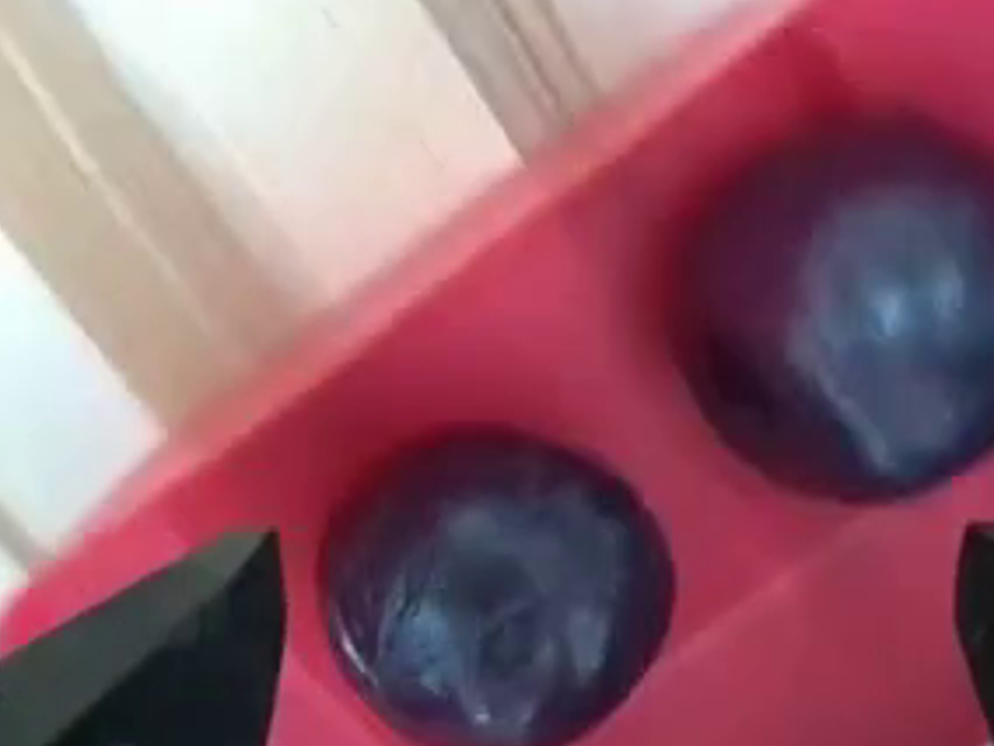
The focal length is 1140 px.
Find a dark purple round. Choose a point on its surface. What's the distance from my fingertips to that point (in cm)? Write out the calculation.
Where the fingertips would meet: pixel (627, 579), depth ~ 10.9 cm
Dark purple round: pixel (491, 569), depth ~ 18.7 cm
Forward = object depth - fingertip depth = 18.7 - 10.9 = 7.8 cm
Right of the fingertips ~ -1.5 cm
Down from the fingertips ~ 1.2 cm
Straight-line distance = sqrt(forward**2 + right**2 + down**2) = sqrt(7.8**2 + (-1.5)**2 + 1.2**2) = 8.0 cm
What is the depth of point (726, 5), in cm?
21.5
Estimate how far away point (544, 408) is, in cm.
23.3
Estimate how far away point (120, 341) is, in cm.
22.1
